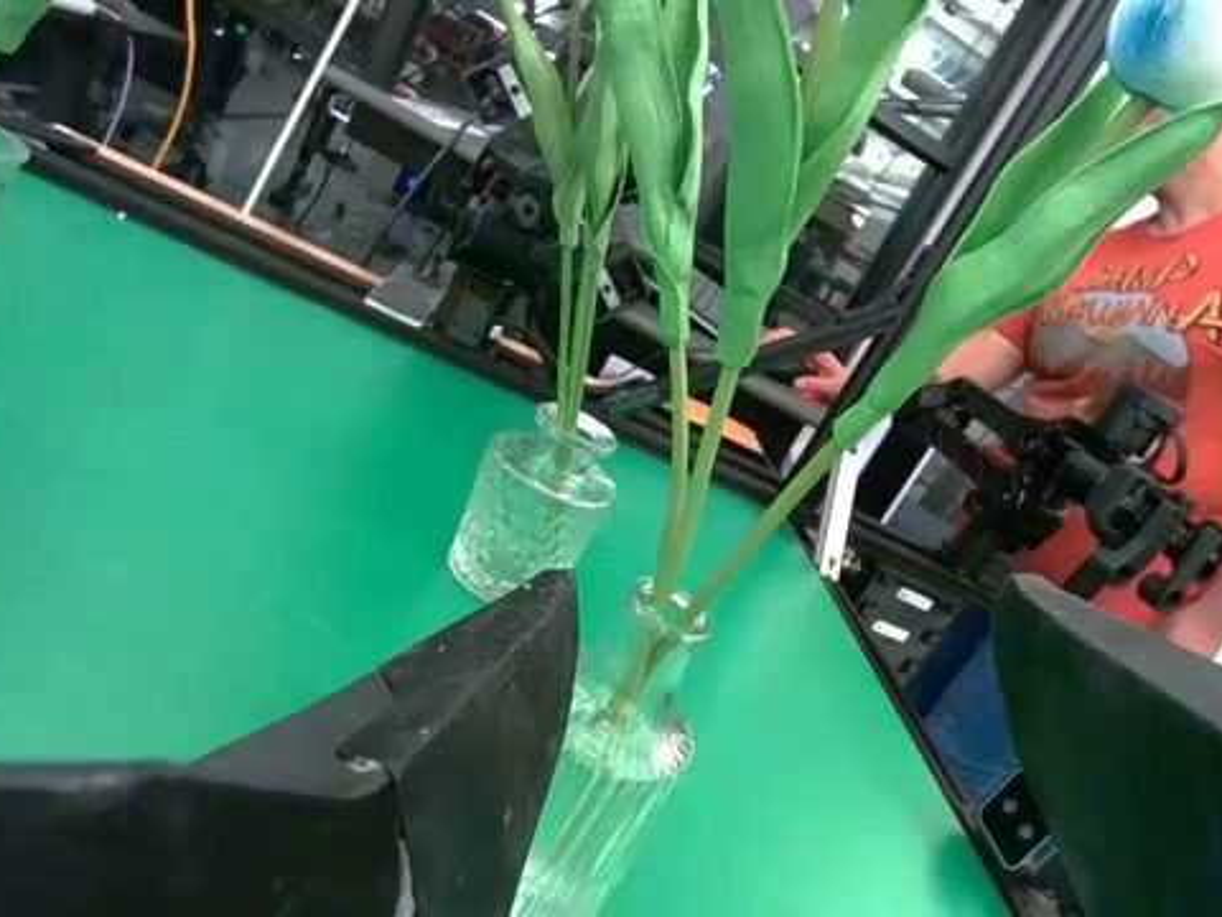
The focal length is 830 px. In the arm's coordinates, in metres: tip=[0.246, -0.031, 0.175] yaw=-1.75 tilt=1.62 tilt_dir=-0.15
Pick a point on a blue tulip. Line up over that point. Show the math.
Blue tulip: pixel (1192, 49)
Spot straight below the gripper: below the picture
Error right in the picture ≈ 0.026 m
Error up in the picture ≈ 0.057 m
Picture right, in the arm's axes = (cos(yaw), sin(yaw)) = (cos(-1.75), sin(-1.75)) = (-0.178, -0.984)
Picture up, in the arm's axes = (-sin(yaw), cos(yaw)) = (0.984, -0.178)
Move = error right * picture right + error up * picture up = 0.026 * (-0.178, -0.984) + 0.057 * (0.984, -0.178) = (0.051, -0.036) m
New position = tip + move = (0.246, -0.031) + (0.051, -0.036) = (0.297, -0.067) m
Length of the move = sqrt(0.051^2 + (-0.036)^2) = 0.062 m
Lined up before the move (within 0.02 m)? 0.062 >= 0.02, so no
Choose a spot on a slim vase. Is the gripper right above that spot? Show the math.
Slim vase: pixel (540, 487)
Spot straight below the gripper: below the picture
Error right in the picture ≈ -0.042 m
Error up in the picture ≈ 0.300 m
Picture right, in the arm's axes = (cos(yaw), sin(yaw)) = (cos(-1.75), sin(-1.75)) = (-0.178, -0.984)
Picture up, in the arm's axes = (-sin(yaw), cos(yaw)) = (0.984, -0.178)
Move = error right * picture right + error up * picture up = -0.042 * (-0.178, -0.984) + 0.300 * (0.984, -0.178) = (0.303, -0.012) m
New position = tip + move = (0.246, -0.031) + (0.303, -0.012) = (0.549, -0.043) m
Length of the move = sqrt(0.303^2 + (-0.012)^2) = 0.303 m
Lined up (within 0.02 m)? 0.303 >= 0.02, so no
